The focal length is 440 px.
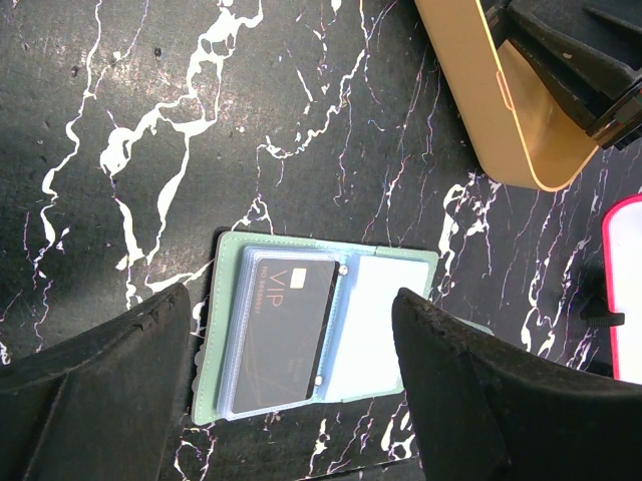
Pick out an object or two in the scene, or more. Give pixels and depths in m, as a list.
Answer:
- dark VIP credit card [280, 321]: 0.228 m

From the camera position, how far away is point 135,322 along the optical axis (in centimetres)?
10.6

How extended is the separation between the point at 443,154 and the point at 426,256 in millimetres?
67

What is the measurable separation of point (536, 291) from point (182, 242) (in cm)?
32.3

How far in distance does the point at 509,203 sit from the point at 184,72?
259 mm

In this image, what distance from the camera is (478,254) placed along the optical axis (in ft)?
1.098

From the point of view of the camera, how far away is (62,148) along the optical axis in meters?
0.166

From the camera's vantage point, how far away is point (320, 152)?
235 millimetres

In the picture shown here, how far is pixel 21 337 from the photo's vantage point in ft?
0.567

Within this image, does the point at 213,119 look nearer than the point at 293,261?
Yes

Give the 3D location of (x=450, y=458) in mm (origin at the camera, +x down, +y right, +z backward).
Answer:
(48, 29, -97)

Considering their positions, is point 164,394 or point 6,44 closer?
point 164,394

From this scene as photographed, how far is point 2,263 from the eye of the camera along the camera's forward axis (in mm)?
163

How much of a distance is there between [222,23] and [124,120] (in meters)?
0.061

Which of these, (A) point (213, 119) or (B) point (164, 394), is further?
(A) point (213, 119)

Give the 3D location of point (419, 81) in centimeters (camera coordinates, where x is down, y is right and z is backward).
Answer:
(-9.5, 5.9, -26.2)

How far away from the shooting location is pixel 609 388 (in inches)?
2.66

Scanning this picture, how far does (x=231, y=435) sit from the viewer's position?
0.245 m
